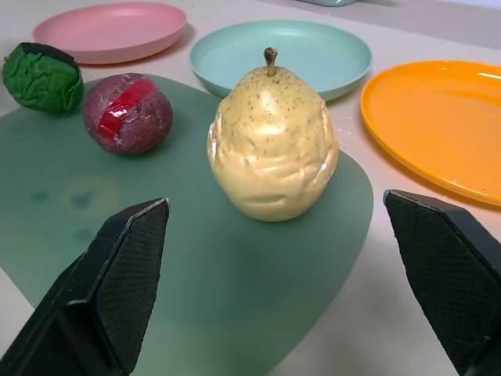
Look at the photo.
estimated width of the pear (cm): 6.7
